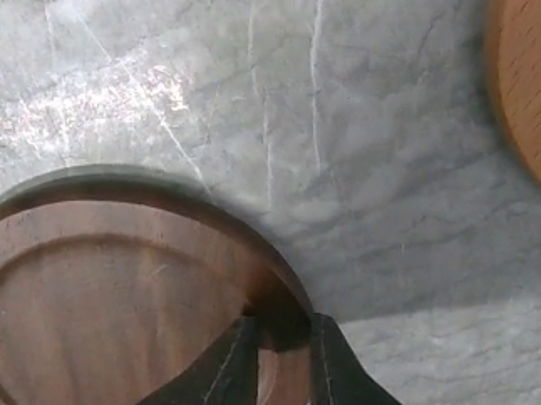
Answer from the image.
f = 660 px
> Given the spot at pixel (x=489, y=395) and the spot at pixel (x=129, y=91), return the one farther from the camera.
the spot at pixel (x=489, y=395)
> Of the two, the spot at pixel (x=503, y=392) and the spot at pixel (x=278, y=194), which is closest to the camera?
the spot at pixel (x=278, y=194)
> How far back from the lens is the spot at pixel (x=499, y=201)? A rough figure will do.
14 centimetres
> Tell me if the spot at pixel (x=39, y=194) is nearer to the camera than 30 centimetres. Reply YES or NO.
YES
